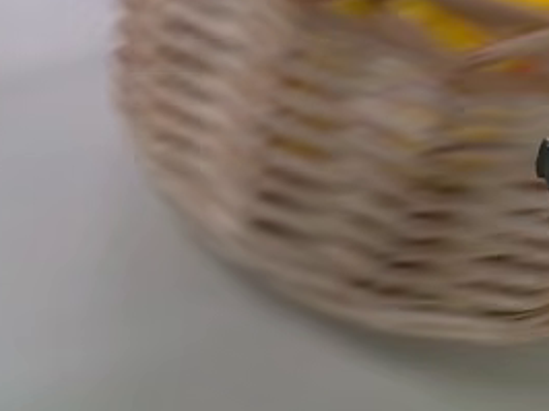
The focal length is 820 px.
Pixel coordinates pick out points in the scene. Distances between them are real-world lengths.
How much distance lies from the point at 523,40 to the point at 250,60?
56 mm

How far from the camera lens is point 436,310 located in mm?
191

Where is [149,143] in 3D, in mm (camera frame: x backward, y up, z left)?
(-216, 17, 33)

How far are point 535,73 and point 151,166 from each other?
0.360ft

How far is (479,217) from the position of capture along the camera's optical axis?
0.168 m

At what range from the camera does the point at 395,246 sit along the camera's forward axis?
0.180 metres

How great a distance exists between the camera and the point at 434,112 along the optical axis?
0.500 feet

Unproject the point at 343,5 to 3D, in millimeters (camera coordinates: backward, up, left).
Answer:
(-148, 37, -12)

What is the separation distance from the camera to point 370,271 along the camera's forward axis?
0.617ft

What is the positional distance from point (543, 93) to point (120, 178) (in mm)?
128

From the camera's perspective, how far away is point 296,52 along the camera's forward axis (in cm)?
16.1

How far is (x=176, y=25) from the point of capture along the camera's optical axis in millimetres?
187

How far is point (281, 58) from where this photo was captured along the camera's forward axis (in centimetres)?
16.4

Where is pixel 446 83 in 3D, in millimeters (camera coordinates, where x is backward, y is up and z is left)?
(-147, 22, -30)

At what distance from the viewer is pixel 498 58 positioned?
0.142 meters
